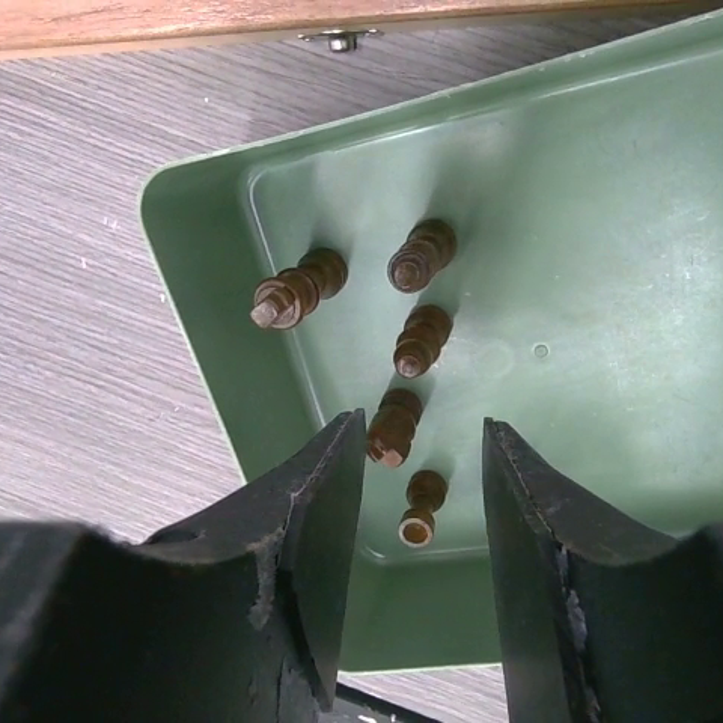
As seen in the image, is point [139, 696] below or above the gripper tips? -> below
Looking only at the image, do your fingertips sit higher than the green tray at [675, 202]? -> no
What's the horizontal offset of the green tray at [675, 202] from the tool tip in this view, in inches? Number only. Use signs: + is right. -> 3.2
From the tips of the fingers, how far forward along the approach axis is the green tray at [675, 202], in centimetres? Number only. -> 8.2
